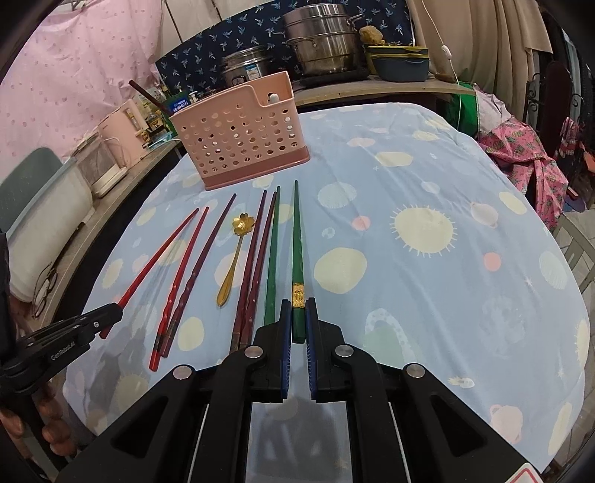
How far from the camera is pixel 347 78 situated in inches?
27.30

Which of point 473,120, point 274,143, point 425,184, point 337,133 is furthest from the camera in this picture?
point 473,120

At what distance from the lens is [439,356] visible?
12.6 cm

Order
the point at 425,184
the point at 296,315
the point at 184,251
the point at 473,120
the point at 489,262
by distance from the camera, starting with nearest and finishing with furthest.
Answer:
1. the point at 296,315
2. the point at 489,262
3. the point at 425,184
4. the point at 184,251
5. the point at 473,120

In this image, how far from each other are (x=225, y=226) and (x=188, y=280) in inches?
3.41

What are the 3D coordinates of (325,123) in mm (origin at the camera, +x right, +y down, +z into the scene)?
(59, -275, 449)

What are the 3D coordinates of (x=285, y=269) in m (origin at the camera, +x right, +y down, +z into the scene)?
(-0.013, 0.018, 0.212)

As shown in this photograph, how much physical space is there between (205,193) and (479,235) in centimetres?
39.4

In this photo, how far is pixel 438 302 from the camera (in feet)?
0.50

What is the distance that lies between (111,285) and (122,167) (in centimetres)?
64.4

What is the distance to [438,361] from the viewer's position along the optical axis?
124mm

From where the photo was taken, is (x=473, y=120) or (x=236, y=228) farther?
(x=473, y=120)

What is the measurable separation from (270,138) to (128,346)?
0.33 meters

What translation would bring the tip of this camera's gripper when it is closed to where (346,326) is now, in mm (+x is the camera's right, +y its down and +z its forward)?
(34, 20, 33)

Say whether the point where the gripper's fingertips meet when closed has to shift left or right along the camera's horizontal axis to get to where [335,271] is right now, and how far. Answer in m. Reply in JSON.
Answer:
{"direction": "right", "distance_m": 0.031}

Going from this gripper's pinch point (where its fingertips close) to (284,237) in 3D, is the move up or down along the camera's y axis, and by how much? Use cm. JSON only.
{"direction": "up", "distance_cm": 5.0}

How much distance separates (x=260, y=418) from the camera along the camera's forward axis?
128 millimetres

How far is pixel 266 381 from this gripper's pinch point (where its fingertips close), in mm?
66

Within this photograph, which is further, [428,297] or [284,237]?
[284,237]

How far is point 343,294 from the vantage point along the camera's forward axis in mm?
181

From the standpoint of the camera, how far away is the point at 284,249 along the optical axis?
229mm

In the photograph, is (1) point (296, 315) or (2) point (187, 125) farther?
(2) point (187, 125)

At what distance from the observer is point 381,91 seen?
0.56 meters

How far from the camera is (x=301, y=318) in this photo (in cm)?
11.6

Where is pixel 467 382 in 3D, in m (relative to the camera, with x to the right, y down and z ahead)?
(0.115, 0.090, 0.106)

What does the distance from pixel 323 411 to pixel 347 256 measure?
13.1 centimetres

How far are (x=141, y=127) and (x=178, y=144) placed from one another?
17.7cm
